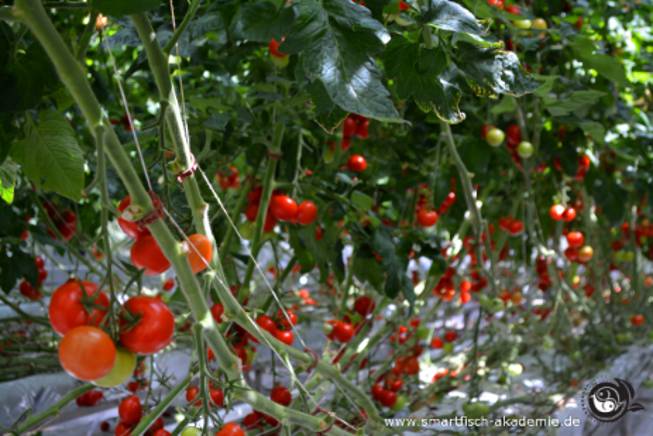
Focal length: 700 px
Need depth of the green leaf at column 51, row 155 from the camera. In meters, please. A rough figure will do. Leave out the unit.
0.92
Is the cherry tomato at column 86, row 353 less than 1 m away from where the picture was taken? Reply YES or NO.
YES
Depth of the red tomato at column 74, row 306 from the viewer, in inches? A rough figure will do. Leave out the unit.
28
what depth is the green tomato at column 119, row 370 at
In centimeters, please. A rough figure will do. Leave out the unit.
74
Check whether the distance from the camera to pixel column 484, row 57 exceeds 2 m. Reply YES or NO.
NO
